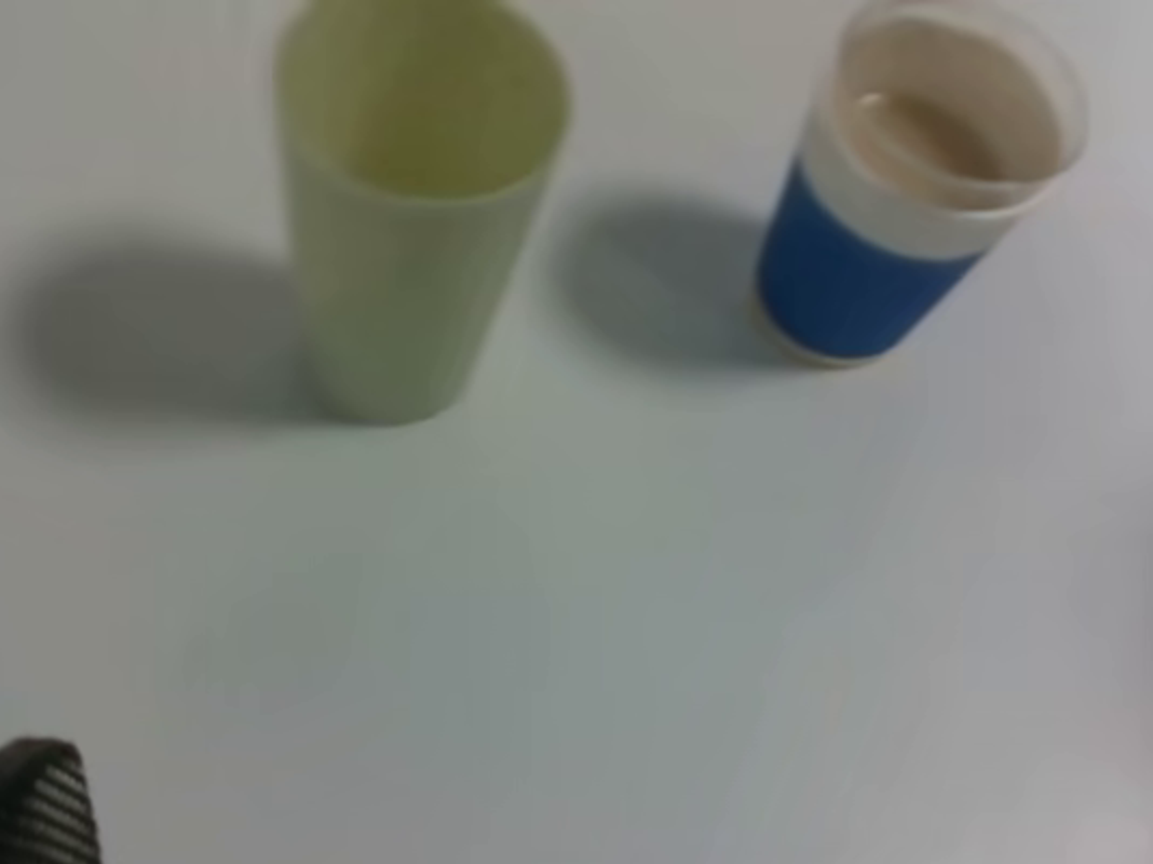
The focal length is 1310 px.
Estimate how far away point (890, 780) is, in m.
0.342
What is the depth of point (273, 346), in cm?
38.3
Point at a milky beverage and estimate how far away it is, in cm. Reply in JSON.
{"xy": [944, 117], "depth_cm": 37.2}
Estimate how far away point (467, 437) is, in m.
0.380
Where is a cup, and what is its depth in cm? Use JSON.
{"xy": [422, 106], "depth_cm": 34.3}
